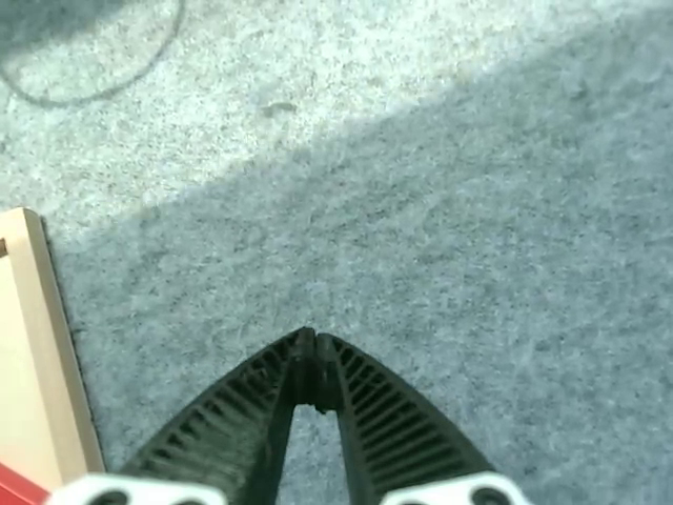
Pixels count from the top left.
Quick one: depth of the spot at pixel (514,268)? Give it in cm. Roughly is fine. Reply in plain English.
Estimated at 16 cm.
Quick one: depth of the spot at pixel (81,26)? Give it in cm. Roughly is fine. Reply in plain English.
Estimated at 20 cm.
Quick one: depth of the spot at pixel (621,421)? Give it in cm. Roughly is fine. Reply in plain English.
Estimated at 14 cm.
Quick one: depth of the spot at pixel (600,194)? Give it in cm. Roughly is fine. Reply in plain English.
Estimated at 16 cm.
